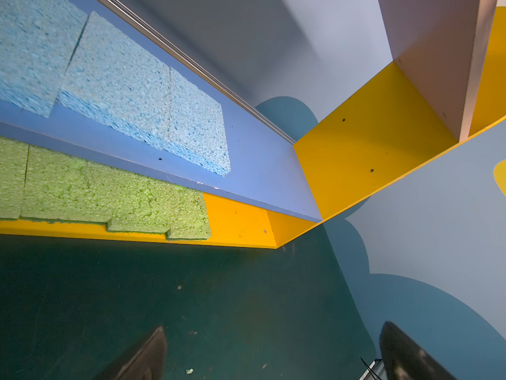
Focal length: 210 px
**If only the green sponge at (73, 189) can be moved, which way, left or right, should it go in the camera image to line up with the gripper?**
right

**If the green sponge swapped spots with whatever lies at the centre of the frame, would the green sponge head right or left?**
right

